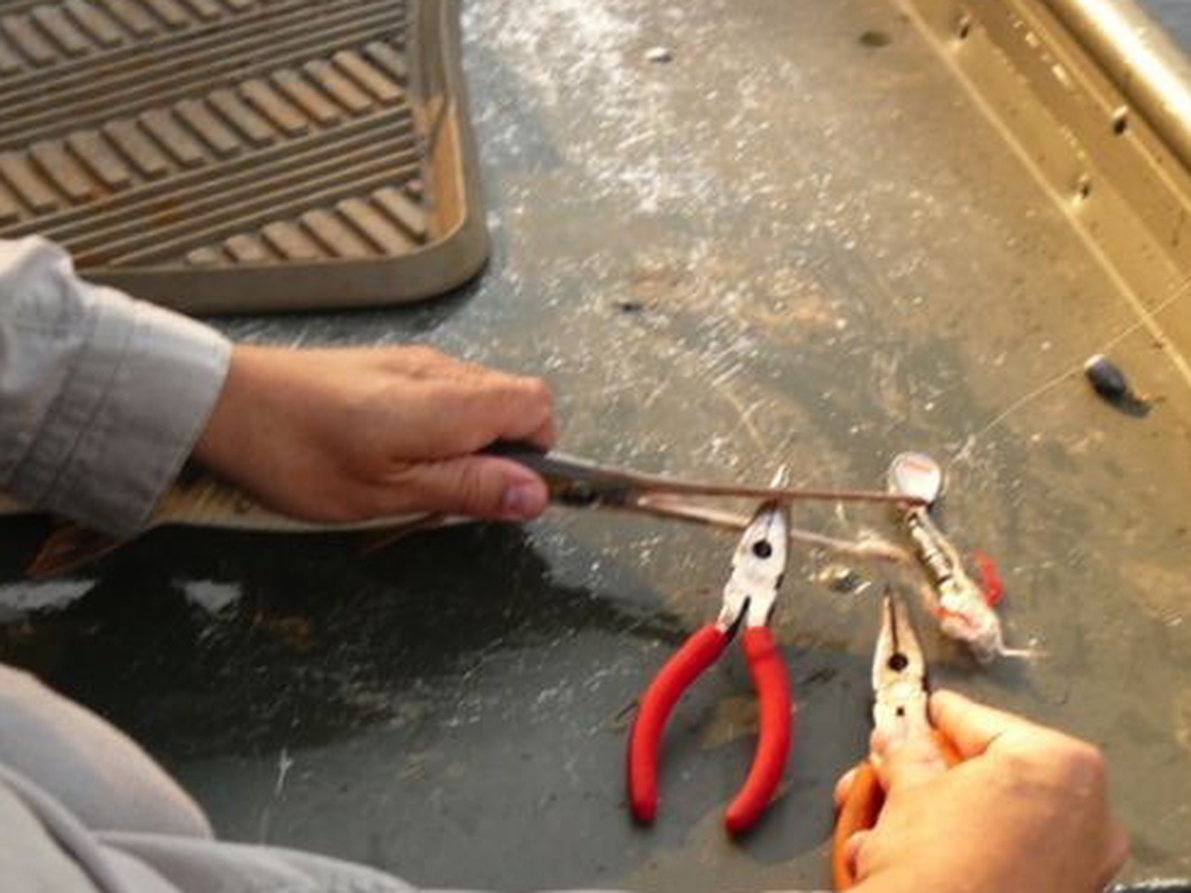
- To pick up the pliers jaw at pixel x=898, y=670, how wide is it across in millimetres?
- 20 mm
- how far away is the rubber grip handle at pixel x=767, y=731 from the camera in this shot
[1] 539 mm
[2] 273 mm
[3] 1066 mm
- [3] 1066 mm
